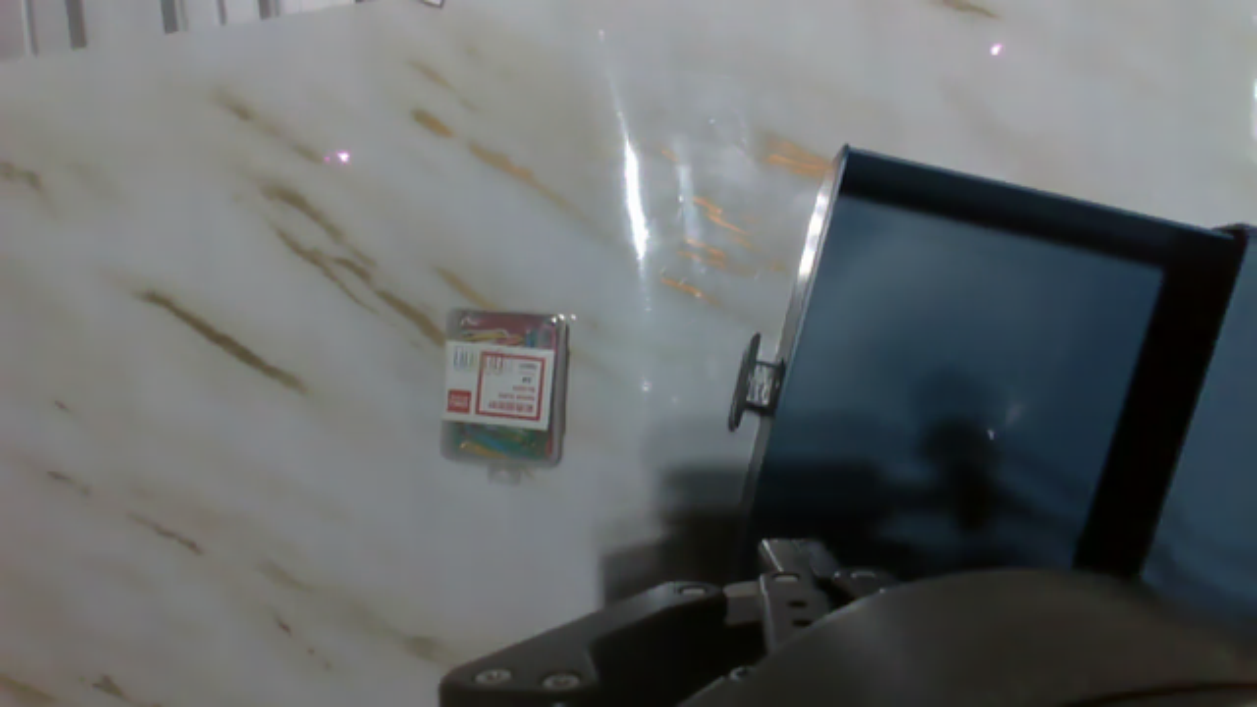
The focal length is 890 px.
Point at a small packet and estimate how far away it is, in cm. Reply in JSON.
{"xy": [503, 344], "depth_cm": 39.5}
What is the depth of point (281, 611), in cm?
42.2
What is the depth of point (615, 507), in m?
0.41
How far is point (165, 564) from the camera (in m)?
0.42
